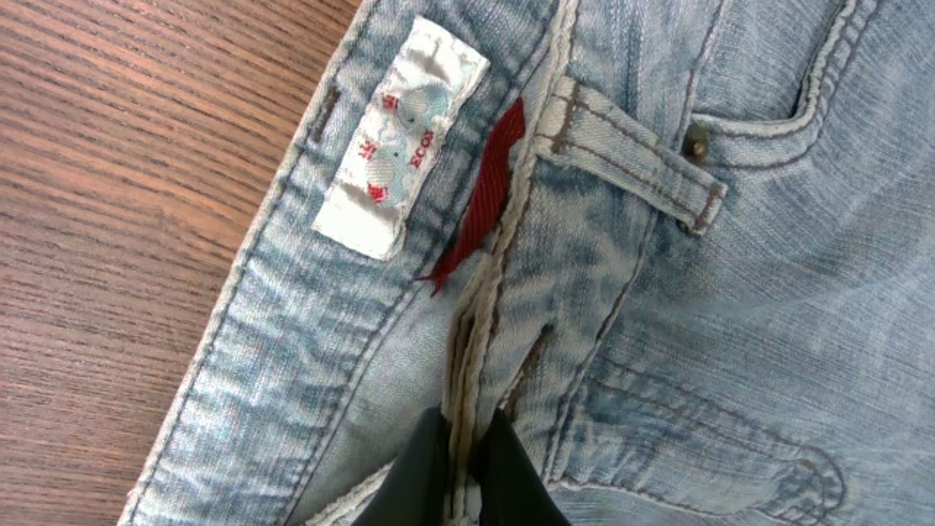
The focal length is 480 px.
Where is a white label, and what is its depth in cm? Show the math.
Position in the image: (427, 86)
Edge pixels: (349, 247), (451, 35)
Apparent size = √((451 - 349)² + (247 - 35)²) = 235 px
Actual size ≈ 5.2 cm
Distance from the camera = focal length × actual size / apparent size = 480 × 5.2 / 235 = 10.6 cm
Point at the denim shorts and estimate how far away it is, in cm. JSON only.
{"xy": [682, 313], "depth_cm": 13.6}
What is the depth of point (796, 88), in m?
0.130
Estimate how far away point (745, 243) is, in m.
0.134
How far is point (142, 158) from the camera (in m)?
0.102
